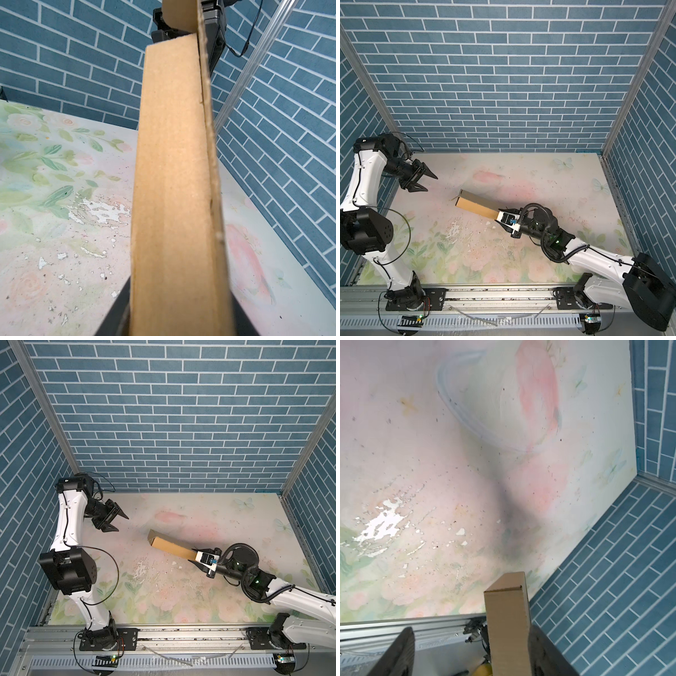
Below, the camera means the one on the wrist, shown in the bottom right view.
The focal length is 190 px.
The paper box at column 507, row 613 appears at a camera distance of 19 cm.
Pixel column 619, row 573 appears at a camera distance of 85 cm.
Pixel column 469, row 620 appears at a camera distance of 61 cm.
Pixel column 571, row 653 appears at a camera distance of 81 cm.
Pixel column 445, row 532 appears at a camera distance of 36 cm.
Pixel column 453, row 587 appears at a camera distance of 47 cm.
